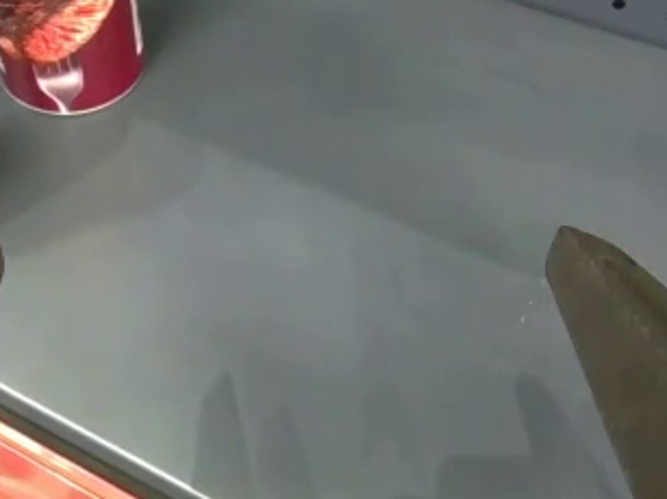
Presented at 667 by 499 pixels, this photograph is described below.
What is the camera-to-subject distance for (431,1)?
367 millimetres

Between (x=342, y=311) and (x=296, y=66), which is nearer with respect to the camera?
(x=342, y=311)

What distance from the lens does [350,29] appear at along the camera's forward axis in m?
0.35

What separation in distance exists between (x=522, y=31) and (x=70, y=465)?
28.2 cm

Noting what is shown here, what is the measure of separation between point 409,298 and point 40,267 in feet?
0.44

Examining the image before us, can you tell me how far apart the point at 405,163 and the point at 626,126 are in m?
0.10

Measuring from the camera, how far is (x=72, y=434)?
215 mm

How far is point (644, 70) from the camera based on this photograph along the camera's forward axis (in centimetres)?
35.3

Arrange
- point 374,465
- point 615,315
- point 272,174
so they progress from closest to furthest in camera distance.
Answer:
point 615,315 → point 374,465 → point 272,174

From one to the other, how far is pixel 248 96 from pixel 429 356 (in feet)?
0.46

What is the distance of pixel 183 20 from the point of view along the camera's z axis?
1.103 ft

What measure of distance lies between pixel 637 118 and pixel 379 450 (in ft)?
0.65

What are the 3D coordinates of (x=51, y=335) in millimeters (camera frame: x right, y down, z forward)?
(-96, 30, 233)

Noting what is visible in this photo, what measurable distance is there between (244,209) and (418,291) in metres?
0.07

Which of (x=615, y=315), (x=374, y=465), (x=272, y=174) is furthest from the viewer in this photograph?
(x=272, y=174)

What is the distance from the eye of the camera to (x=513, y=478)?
0.735ft

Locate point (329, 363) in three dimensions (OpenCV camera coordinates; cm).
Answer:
(-0.2, 3.9, 24.2)

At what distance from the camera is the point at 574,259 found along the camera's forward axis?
0.402 feet

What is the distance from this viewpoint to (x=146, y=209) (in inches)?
10.64

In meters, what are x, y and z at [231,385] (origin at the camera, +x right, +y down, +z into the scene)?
(-0.034, 0.045, 0.232)

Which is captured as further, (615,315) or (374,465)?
(374,465)

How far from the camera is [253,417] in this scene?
226 millimetres
